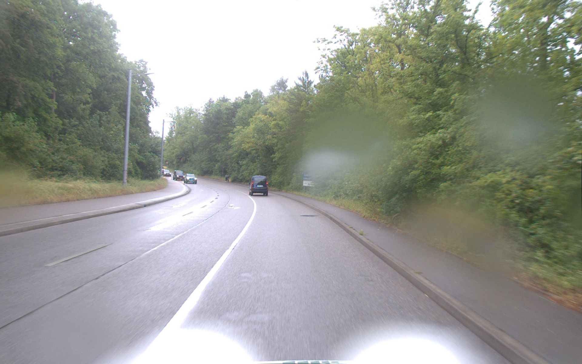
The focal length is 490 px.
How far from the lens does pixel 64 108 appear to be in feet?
114

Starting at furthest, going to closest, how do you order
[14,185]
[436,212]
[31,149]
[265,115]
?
[265,115], [31,149], [14,185], [436,212]

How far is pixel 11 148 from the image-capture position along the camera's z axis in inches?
937

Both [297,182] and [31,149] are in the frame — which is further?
[297,182]

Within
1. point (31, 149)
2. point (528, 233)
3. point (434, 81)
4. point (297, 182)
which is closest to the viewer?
point (528, 233)

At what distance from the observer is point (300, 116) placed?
51.1 meters

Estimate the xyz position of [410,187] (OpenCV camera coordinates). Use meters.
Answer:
(3.96, 0.27, 16.92)

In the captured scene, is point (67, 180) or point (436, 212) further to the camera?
point (67, 180)

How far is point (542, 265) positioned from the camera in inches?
298

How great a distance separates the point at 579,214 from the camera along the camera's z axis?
26.4 feet

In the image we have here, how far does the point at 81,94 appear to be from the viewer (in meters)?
36.8

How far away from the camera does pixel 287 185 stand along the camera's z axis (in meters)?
55.0

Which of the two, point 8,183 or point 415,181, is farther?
point 8,183

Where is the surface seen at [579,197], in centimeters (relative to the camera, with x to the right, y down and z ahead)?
(421, 26, 727)

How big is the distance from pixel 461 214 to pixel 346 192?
2042cm

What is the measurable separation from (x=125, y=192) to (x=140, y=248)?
2437cm

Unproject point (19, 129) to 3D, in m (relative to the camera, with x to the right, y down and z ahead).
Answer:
(-13.34, -2.26, 23.62)

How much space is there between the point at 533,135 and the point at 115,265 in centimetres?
923

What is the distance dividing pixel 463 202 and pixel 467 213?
70 cm

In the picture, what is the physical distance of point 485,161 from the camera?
11.8 m

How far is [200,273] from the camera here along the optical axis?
8.02 metres

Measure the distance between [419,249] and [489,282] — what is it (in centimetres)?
326

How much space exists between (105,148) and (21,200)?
859 inches
